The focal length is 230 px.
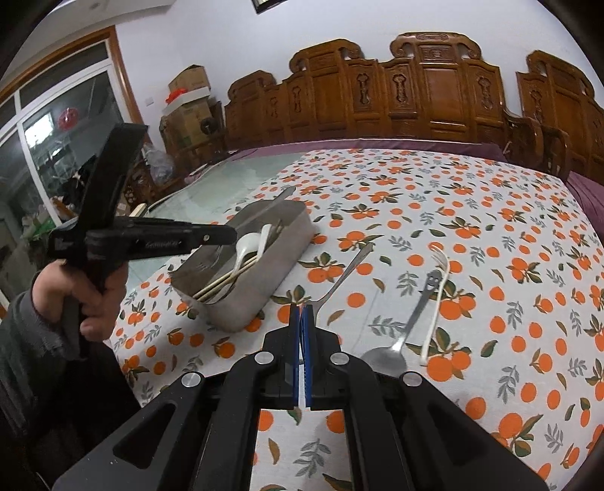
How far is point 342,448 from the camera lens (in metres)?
0.133

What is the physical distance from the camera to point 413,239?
0.967ft

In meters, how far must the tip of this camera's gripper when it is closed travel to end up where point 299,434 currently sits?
0.115

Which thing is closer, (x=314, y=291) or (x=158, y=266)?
(x=314, y=291)

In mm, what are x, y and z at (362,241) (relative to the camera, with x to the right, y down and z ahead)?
(88, -18, 320)

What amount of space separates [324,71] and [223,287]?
146.1cm

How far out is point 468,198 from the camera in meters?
0.332

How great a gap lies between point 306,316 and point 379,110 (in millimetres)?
1349

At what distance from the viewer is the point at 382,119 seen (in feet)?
3.572

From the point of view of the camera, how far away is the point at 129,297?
361mm

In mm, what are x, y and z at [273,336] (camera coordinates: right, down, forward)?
(-12, 35, 97)

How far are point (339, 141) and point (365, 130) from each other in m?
0.178

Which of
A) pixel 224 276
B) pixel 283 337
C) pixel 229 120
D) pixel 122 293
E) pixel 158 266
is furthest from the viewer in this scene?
pixel 229 120

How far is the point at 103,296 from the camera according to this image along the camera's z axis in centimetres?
14.4

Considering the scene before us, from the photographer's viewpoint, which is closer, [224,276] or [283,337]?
[283,337]

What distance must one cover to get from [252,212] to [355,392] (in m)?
0.366

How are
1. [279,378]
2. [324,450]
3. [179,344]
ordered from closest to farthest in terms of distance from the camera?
[279,378]
[324,450]
[179,344]

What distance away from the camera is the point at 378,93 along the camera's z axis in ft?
3.354

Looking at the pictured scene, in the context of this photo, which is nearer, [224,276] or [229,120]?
[224,276]

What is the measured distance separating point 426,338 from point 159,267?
0.489 m

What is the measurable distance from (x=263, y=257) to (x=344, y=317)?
0.366 feet

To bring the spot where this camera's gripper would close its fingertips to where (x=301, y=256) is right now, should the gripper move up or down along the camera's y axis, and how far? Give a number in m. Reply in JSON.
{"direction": "up", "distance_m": 0.034}

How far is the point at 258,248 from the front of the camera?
13.29 inches

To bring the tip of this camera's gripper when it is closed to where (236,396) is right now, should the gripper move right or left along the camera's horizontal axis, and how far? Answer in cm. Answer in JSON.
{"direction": "left", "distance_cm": 2.0}

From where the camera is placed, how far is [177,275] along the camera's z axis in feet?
0.947

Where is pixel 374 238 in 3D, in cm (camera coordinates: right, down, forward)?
(10.6, -2.4, 32.0)

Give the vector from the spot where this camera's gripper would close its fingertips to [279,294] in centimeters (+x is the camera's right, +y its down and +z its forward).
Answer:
(-2.8, 1.3, 15.5)
